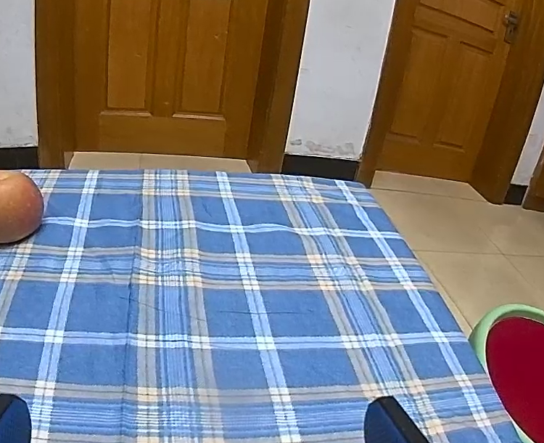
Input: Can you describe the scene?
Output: A table covered with a cloth fills most of the view, with a round fruit at its left edge. Behind it are brown wooden doors, a white wall and a tiled floor. A red object with a green rim sits at the right edge.
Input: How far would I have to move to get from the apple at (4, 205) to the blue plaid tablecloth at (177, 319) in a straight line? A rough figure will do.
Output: 18 cm
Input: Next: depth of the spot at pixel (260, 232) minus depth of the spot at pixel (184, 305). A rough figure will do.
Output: 11 cm
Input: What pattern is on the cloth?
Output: Plaid, with crossing stripes
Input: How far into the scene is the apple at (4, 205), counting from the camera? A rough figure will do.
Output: 33 cm
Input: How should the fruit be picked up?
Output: Grip it gently around its sides so that it doesn't bruise or roll away.
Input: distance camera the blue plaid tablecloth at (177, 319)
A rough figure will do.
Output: 31 cm
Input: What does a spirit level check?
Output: It checks whether a surface is perfectly horizontal or vertical.
